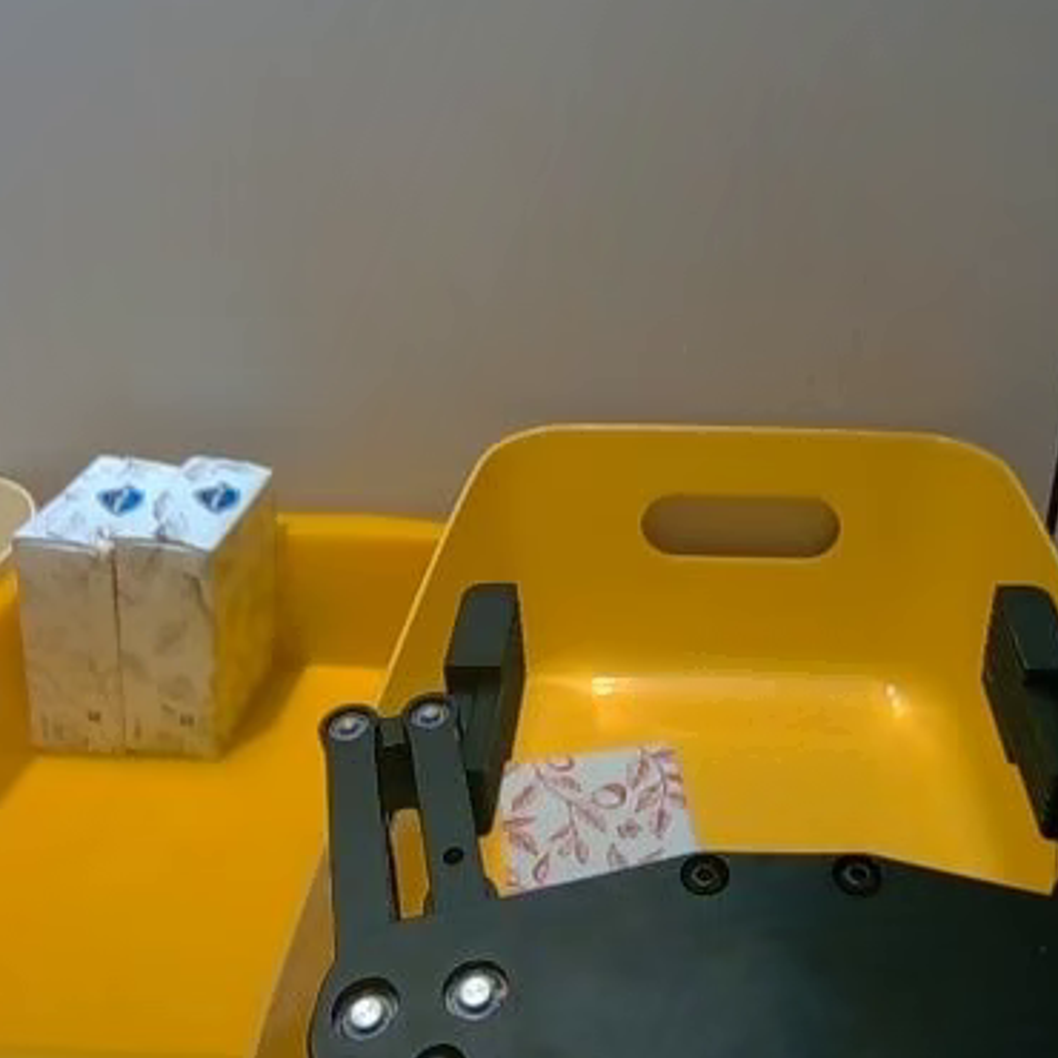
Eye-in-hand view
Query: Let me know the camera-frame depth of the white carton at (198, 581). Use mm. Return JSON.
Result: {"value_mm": 394}
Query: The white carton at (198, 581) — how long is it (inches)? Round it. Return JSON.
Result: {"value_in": 4}
